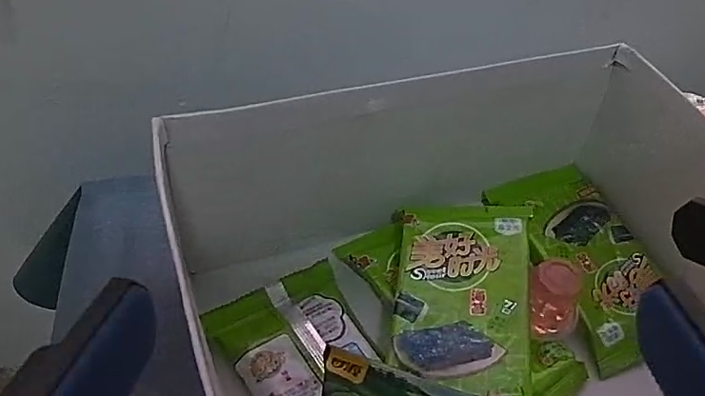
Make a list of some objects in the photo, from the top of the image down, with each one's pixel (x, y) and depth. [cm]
1. green snack packet: [571, 220], 37.0 cm
2. green snack packet: [373, 255], 32.9 cm
3. red jelly cup: [561, 279], 29.2 cm

